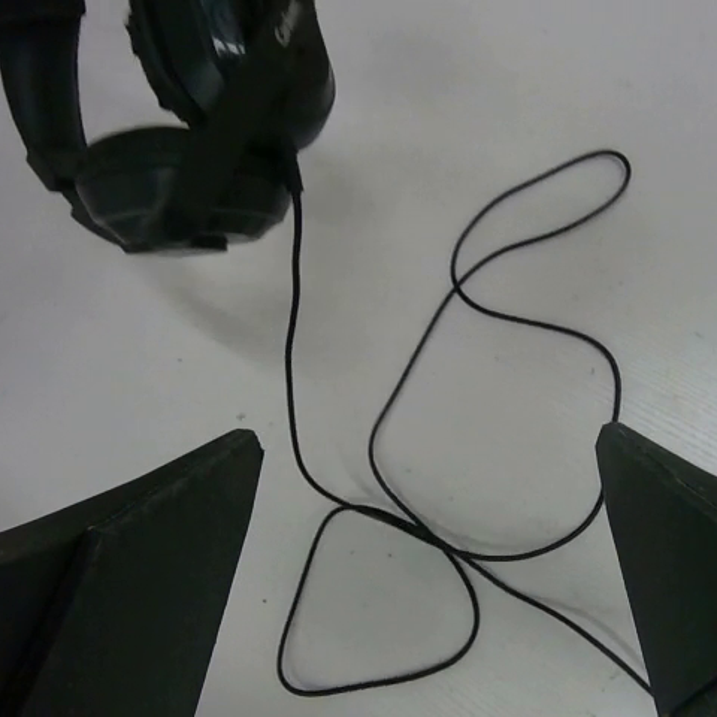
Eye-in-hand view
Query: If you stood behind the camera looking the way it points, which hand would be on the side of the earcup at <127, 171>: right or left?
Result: left
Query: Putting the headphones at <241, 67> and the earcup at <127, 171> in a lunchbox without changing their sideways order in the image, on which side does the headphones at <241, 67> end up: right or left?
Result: right
